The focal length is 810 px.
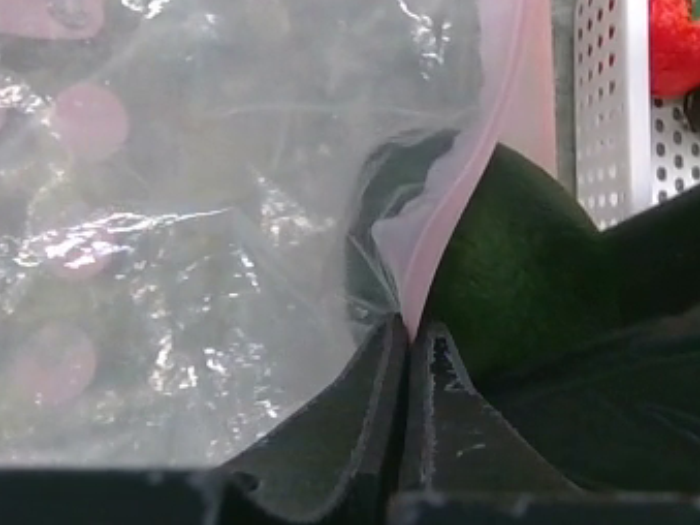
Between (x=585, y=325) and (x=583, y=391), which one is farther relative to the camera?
(x=585, y=325)

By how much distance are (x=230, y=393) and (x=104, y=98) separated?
0.13 meters

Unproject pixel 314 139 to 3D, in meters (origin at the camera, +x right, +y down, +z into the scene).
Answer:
(-0.014, -0.052, 0.343)

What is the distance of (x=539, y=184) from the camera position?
0.554ft

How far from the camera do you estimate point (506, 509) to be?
33mm

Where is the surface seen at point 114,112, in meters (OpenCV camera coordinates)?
(-0.091, -0.059, 0.326)

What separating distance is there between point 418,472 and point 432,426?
0.01 m

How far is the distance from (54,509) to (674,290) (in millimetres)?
172

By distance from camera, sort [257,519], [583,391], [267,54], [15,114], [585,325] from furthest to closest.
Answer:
1. [267,54]
2. [15,114]
3. [585,325]
4. [583,391]
5. [257,519]

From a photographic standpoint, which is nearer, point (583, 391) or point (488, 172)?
point (583, 391)

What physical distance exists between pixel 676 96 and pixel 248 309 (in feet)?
0.70

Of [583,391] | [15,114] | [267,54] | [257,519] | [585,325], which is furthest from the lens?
[267,54]

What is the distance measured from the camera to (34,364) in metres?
0.32

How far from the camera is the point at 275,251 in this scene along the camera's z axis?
1.120 feet

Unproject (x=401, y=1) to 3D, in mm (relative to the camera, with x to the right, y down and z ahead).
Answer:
(22, -112, 342)

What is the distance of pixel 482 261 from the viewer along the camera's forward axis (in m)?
0.16

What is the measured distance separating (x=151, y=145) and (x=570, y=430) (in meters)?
0.23

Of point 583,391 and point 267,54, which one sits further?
point 267,54

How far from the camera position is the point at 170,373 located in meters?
0.33

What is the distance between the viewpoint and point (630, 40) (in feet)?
0.94

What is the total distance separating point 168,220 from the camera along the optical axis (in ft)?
1.09

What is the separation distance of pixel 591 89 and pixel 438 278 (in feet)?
0.71

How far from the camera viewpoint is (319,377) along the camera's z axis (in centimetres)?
34.8
